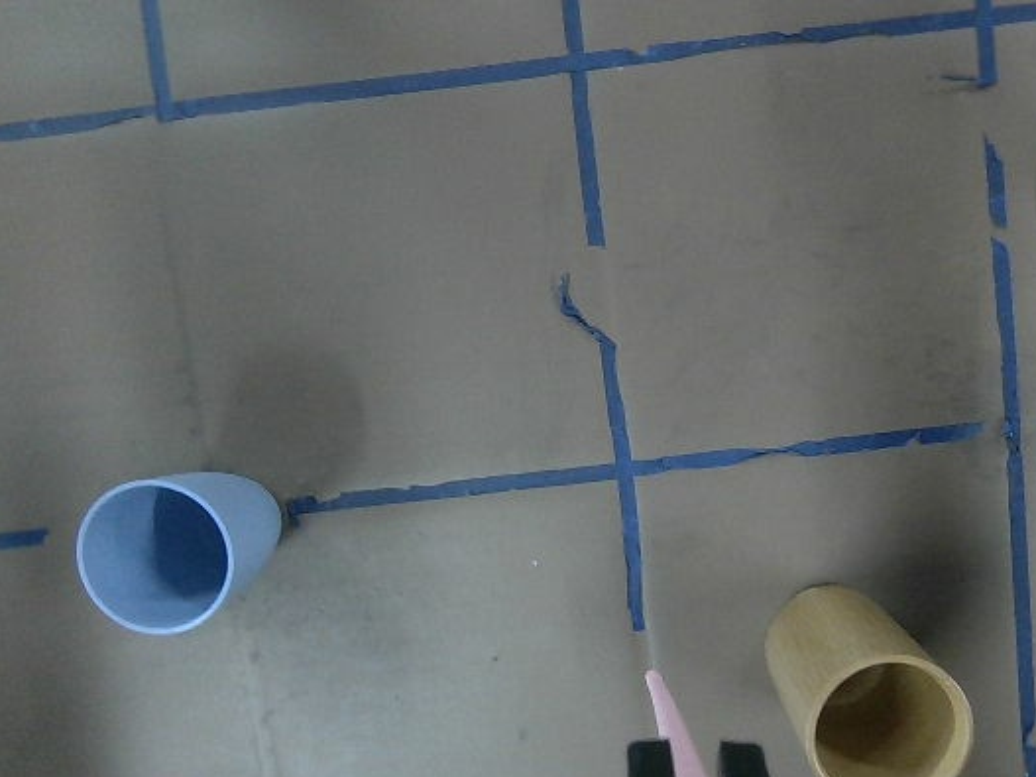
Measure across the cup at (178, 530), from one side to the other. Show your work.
True span: about 8.0 cm
Edges: (178, 475), (178, 632)
Span in pixels = 632 - 475 = 157 px
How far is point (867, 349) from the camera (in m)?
0.55
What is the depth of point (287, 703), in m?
0.57
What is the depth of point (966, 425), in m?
0.55
